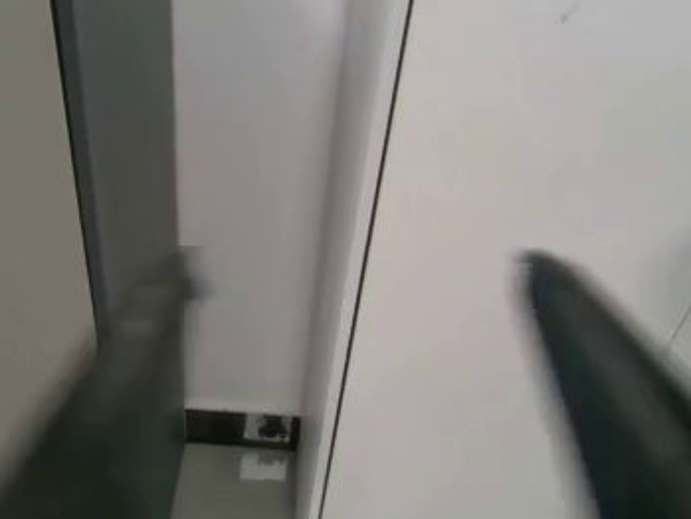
### Which one is deeper in the image, the spot at 480,315 or the spot at 262,121?
The spot at 262,121

### Find the distance between the spot at 438,405 and the camera. (in cm) Round it.
42 centimetres

### Which of the spot at 195,42 and the spot at 92,308 is at the greater distance from the camera?
The spot at 195,42

### How far does the camera sit from the spot at 206,66 in cm? Round it.
47 centimetres

### Need depth of the spot at 616,102 from the camera. (in cm) Round it.
30 centimetres

### how far between the spot at 206,66 and the spot at 92,308
(in cm) Round it.
21 centimetres

